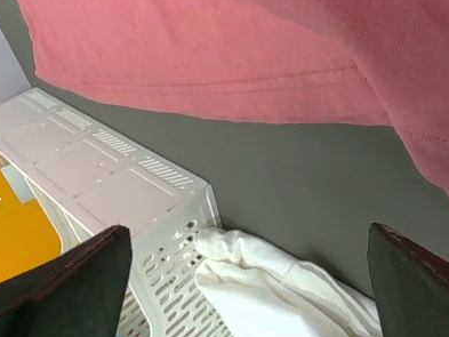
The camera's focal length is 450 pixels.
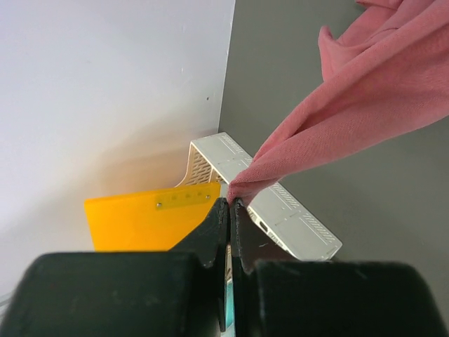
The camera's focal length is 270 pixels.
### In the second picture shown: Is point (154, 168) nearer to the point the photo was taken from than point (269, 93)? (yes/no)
no

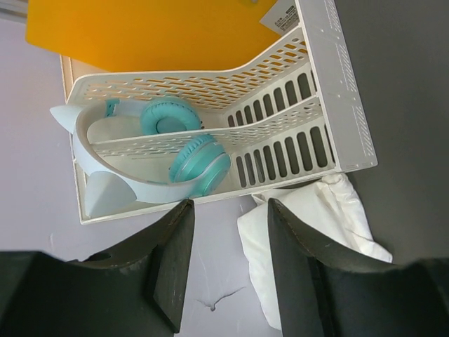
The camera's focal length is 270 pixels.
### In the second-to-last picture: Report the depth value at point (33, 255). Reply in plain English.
The depth is 505 mm.

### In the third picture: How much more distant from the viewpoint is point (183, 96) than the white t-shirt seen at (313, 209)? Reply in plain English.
78 mm, approximately.

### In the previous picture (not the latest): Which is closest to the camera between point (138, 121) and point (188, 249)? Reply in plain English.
The closer one is point (188, 249).

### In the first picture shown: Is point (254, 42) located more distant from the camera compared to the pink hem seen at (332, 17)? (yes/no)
yes

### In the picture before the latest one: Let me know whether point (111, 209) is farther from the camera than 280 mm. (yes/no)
yes

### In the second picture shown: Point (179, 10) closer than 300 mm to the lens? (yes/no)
no

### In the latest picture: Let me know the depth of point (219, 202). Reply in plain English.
Estimated at 498 mm.

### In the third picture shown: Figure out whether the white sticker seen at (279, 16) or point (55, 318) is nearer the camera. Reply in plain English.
Going with point (55, 318).

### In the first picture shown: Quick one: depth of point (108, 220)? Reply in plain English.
Depth: 334 mm.

